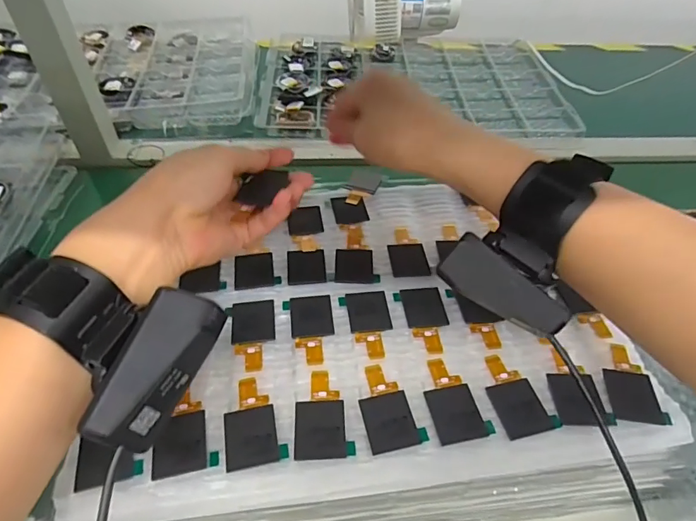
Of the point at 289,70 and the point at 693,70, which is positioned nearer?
the point at 289,70

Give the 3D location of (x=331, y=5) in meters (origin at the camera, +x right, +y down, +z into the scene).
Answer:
(-0.034, -0.541, 0.969)

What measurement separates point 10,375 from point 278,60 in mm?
655

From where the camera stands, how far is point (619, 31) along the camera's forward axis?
1.13 m

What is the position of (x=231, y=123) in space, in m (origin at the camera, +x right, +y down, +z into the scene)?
(-0.155, -0.182, 0.610)

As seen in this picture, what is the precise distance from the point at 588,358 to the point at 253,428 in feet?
0.69

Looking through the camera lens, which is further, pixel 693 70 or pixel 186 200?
pixel 693 70

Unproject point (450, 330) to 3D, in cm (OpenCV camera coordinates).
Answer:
(6.7, 4.6, 30.0)

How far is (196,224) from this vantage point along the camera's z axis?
254 mm

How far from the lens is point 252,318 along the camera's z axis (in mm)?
302

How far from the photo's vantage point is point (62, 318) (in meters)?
0.19

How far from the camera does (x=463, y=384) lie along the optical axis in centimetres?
27.3

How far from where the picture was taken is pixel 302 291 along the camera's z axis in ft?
1.05

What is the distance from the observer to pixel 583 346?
297 mm

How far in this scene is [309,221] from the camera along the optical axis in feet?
1.21

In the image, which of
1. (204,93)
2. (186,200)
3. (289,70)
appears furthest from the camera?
(289,70)

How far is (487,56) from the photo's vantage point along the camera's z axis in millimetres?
775

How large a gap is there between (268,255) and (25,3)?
0.35 meters

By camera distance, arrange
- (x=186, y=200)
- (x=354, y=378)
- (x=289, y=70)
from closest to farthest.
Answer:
(x=186, y=200) < (x=354, y=378) < (x=289, y=70)

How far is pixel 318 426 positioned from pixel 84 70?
0.48 m

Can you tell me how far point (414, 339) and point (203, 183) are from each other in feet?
0.53

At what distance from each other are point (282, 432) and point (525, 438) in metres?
0.13

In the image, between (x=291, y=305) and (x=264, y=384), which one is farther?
(x=291, y=305)
